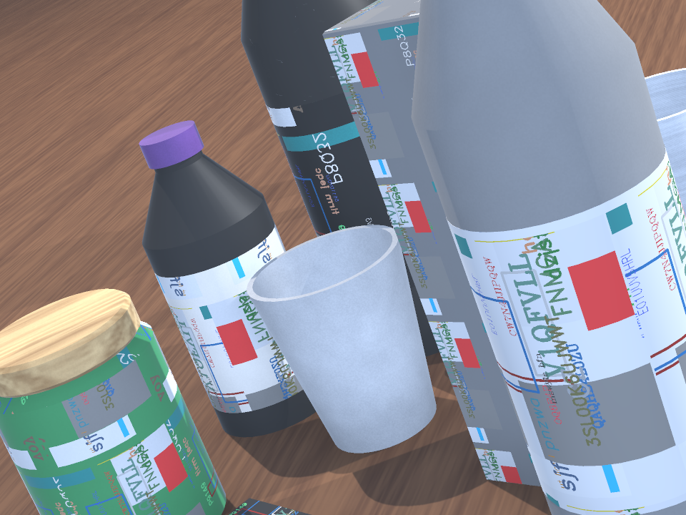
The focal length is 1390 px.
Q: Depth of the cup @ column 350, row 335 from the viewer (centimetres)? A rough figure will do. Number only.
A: 63
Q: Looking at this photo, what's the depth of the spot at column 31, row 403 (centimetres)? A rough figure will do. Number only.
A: 60
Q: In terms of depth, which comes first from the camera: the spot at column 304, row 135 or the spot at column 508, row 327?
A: spot at column 508, row 327
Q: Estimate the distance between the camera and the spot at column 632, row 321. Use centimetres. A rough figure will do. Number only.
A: 44
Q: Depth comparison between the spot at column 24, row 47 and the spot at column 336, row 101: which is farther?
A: spot at column 24, row 47
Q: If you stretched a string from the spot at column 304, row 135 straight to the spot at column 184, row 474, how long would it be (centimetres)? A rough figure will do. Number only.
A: 18
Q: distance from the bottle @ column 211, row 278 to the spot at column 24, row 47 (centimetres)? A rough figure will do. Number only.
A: 203
